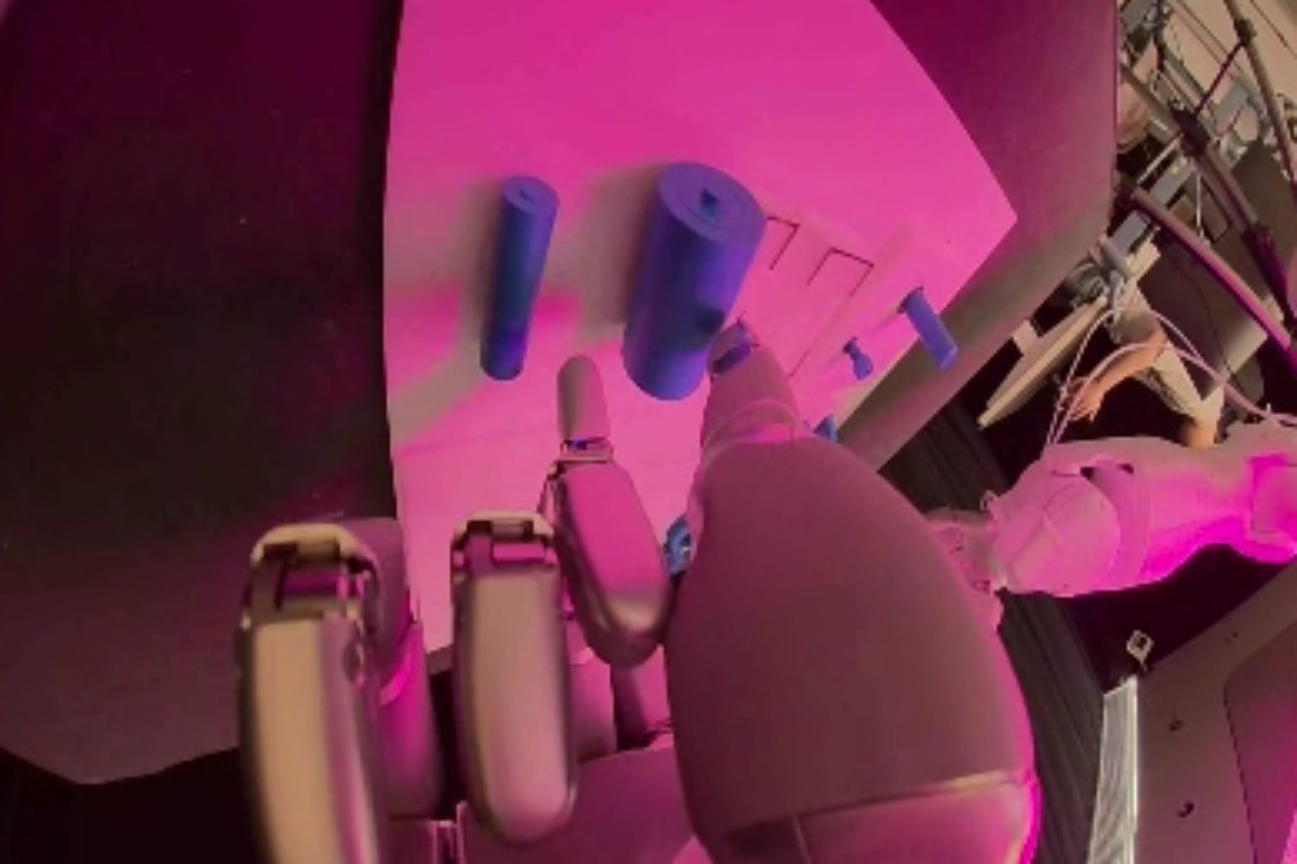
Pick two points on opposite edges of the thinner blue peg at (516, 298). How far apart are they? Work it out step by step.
Real size ≈ 5.0 cm
Edge pixels: (506, 379), (531, 178)
Size in pixels = √((531 - 506)² + (379 - 178)²) = 203 px
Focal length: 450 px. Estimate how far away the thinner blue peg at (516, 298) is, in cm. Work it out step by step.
Distance from the camera = focal length × real size / size in pixels = 450 × 5.0 / 203 = 11.1 cm
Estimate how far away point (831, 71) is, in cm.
11.8
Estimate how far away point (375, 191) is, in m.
0.09
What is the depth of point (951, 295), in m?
0.31
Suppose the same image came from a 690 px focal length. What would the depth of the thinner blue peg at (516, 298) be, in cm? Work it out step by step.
Distance from the camera = focal length × real size / size in pixels = 690 × 5.0 / 203 = 17.0 cm
